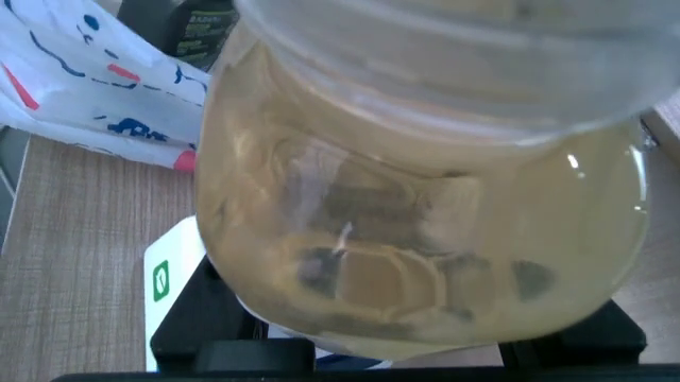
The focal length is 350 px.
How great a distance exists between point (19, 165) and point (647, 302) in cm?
51.2

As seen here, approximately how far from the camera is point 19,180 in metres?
0.180

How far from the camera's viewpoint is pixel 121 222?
0.203 meters

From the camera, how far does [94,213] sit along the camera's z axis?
195 mm

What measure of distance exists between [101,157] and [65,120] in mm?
41

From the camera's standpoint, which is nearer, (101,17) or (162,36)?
(101,17)

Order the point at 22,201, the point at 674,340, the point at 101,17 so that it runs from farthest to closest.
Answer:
1. the point at 674,340
2. the point at 22,201
3. the point at 101,17

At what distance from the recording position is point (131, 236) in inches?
7.96

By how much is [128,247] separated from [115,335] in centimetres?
4.8

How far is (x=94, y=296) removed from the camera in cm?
17.5

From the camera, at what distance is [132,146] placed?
197 millimetres

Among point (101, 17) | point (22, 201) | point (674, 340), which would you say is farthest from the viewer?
point (674, 340)

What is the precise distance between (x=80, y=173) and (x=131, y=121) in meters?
0.047

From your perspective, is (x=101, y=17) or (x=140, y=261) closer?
(x=101, y=17)

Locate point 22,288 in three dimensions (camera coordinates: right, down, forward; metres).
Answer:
(-0.145, 0.045, 0.159)

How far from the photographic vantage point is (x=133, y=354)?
174mm

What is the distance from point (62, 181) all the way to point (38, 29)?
0.085 meters

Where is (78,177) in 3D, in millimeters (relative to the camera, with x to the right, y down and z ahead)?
(-149, -8, 199)

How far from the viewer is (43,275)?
166 mm

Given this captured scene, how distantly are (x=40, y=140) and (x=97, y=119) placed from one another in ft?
0.149

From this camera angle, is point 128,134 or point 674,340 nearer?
point 128,134

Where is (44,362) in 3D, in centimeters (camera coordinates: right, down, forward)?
(-12.8, 7.5, 15.0)

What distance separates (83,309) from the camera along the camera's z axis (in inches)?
6.68
